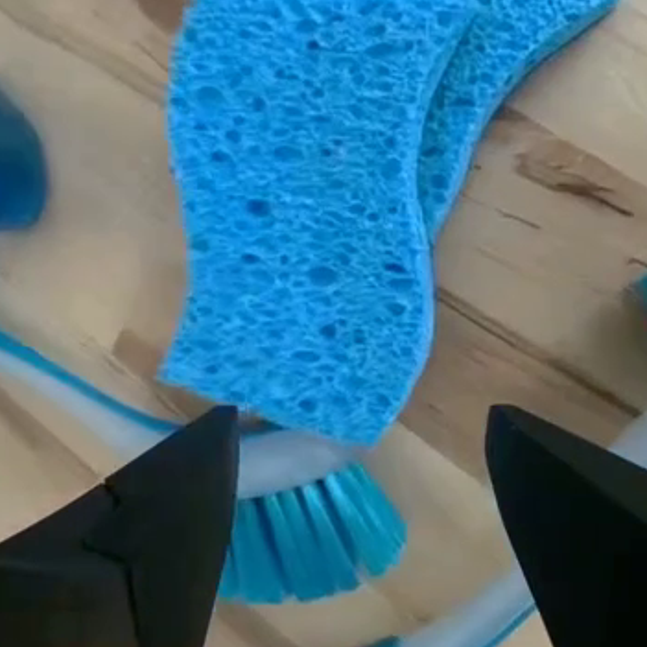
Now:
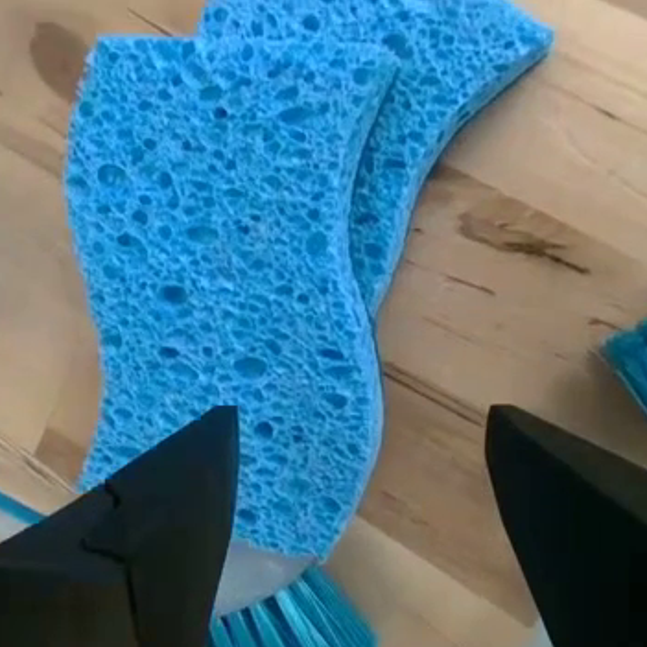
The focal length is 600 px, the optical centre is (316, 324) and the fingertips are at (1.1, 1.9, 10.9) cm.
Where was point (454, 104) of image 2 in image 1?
[525, 49]
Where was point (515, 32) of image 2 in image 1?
out of view
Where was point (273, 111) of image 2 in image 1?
[361, 46]
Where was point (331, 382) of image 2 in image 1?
[392, 292]
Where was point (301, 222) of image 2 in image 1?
[378, 148]
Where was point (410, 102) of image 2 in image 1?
[483, 45]
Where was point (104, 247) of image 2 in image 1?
[198, 162]
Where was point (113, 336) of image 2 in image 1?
[200, 241]
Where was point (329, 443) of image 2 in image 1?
[385, 345]
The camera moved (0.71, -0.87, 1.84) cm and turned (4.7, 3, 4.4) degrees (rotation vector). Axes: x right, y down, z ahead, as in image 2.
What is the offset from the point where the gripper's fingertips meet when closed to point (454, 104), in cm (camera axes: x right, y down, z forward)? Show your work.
In image 1: (525, 49)
Lens distortion: small, but there's too little parallax to triangulate reliably
Estimated depth ≈ 12.2 cm
Right of the camera = (x − centre x) × depth / focal length = (454 − 316) × 12.2 / 600 = 2.8 cm
Down from the camera = (y − centre y) × depth / focal length = (104 − 324) × 12.2 / 600 = -4.5 cm
From the fingertips = (right, down, depth) − fingertips = (2.8, -4.5, 12.2) − (1.1, 1.9, 10.9) = (1.7, -6.4, 1.3) cm
If I closed now, would that point be between the fingertips? no
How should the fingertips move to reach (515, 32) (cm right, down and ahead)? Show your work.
In image 1: out of view, so can't triangulate
Estimated depth ≈ 11.8 cm
Right of the camera = (x − centre x) × depth / focal length = (515 − 316) × 11.8 / 600 = 3.9 cm
Down from the camera = (y − centre y) × depth / focal length = (32 − 324) × 11.8 / 600 = -5.7 cm
From the fingertips = (right, down, depth) − fingertips = (3.9, -5.7, 11.8) − (1.1, 1.9, 10.9) = (2.8, -7.6, 0.9) cm
If I closed now, would that point be between the fingertips? no
